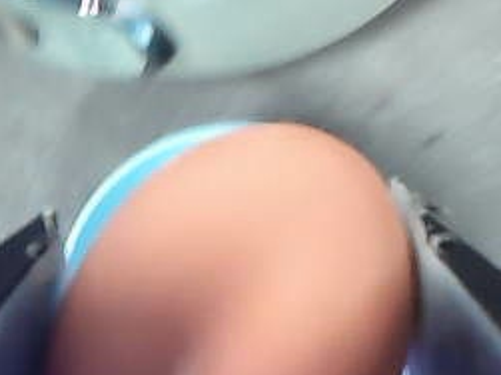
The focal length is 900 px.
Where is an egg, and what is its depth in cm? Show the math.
Pixel: (236, 316)
Edge pixels: (45, 368), (413, 285)
Size in the image = sqrt((413 - 45)**2 + (368 - 285)**2) = 377 px
Actual size ~ 4.7 cm
Distance from the camera = focal length * actual size / size in the image = 900 * 4.7 / 377 = 11.2 cm
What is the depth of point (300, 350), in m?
0.101
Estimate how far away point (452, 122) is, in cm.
36.3
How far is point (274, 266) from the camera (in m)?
0.106
